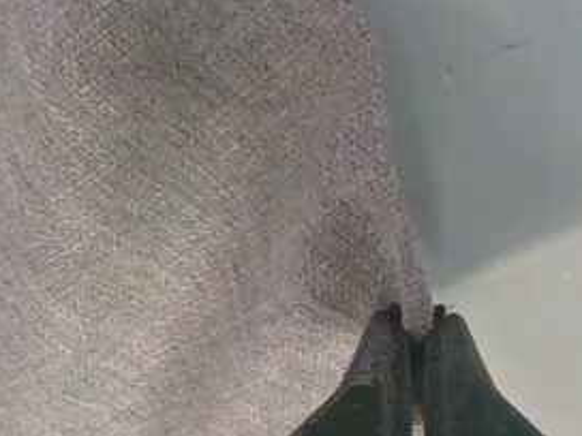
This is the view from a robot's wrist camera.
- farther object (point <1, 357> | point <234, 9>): point <1, 357>
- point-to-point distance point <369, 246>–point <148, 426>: 65 millimetres
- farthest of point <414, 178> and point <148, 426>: point <148, 426>
